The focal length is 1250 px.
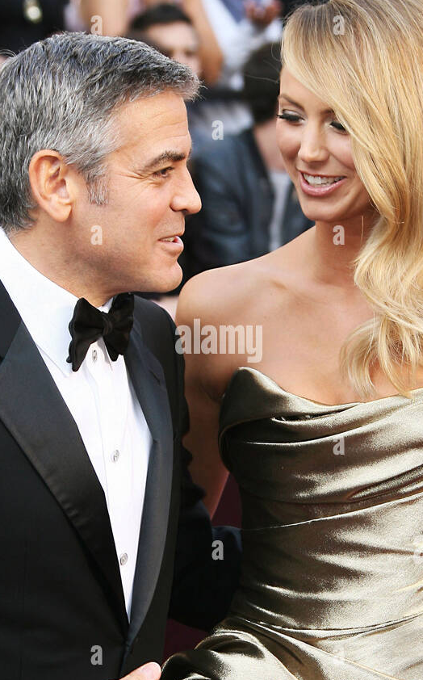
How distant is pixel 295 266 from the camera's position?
222 centimetres

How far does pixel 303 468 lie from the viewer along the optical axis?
1984 millimetres

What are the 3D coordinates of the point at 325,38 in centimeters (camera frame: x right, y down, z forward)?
(18, -48, 203)

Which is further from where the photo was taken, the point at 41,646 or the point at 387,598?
the point at 387,598

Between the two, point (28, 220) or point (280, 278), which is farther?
point (280, 278)

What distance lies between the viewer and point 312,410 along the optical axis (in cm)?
199

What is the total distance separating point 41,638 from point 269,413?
59 cm

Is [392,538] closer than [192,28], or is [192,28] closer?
[392,538]

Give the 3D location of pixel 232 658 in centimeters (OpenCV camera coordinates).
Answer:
(3, 49, 192)

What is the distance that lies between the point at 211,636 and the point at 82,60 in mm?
917

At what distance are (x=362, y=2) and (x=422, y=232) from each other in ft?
1.28

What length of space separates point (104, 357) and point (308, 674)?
0.58 m

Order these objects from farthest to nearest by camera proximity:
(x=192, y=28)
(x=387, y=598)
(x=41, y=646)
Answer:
(x=192, y=28), (x=387, y=598), (x=41, y=646)

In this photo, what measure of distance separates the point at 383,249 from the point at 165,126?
0.48m

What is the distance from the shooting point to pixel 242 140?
15.4ft

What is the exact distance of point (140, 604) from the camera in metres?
1.68

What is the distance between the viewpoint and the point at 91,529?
161 centimetres

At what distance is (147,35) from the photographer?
4.69 meters

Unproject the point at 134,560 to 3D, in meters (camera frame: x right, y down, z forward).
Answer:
(-0.11, 0.30, 1.72)

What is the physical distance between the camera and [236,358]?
2160 millimetres

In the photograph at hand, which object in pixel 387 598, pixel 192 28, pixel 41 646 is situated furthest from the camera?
pixel 192 28

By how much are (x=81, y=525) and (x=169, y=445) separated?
253 millimetres

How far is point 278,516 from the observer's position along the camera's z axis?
2.01 meters
